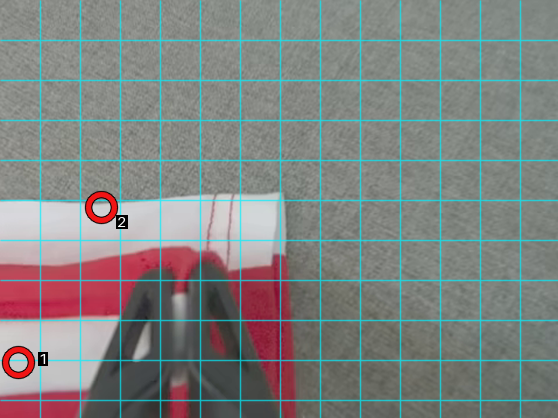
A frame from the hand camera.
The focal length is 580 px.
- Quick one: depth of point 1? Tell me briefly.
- Close to 139 millimetres.
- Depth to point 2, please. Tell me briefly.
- About 163 millimetres.
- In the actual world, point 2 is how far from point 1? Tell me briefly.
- Estimated: 50 millimetres.
